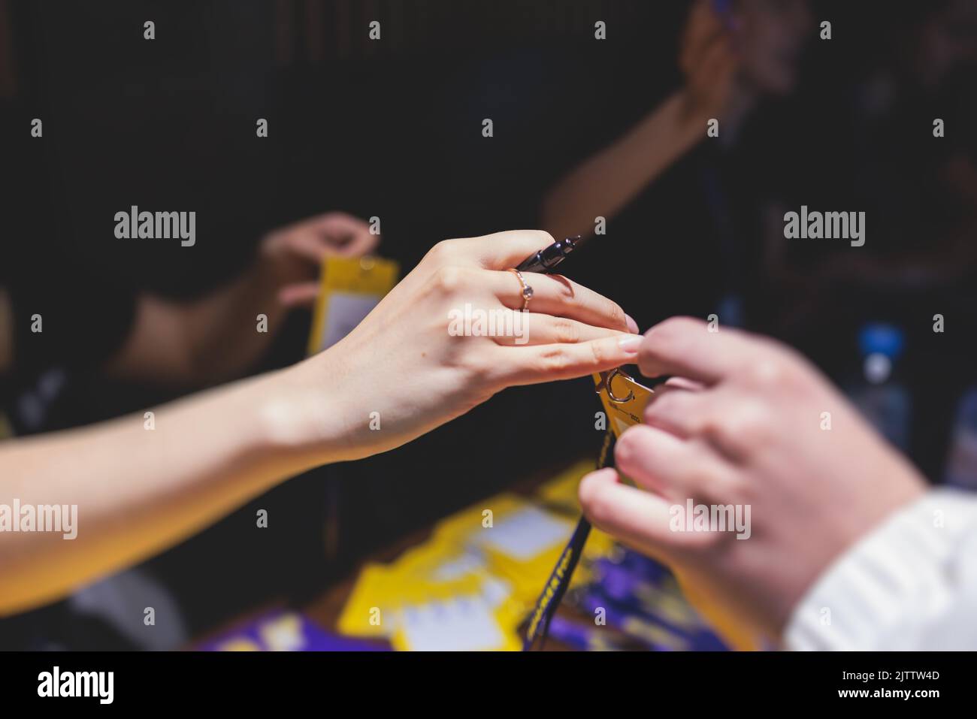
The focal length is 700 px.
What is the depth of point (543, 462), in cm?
73.9
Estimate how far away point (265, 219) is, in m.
0.69
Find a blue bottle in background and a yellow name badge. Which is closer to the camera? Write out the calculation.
Blue bottle in background: pixel (882, 383), depth: about 82.4 cm
Yellow name badge: pixel (348, 296), depth: about 62.1 cm
Comparison: 62.1 < 82.4
Closer: yellow name badge
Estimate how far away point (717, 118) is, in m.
0.69
